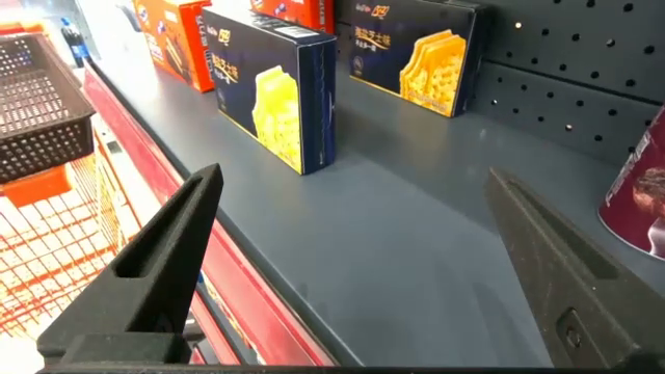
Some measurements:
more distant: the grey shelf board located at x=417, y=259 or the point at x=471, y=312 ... the grey shelf board located at x=417, y=259
